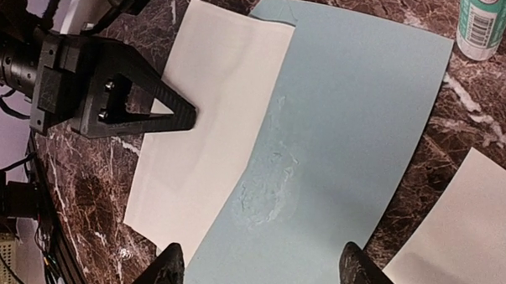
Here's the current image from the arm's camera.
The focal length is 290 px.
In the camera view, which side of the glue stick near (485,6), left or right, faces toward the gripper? left
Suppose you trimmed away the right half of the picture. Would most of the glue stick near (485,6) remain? no
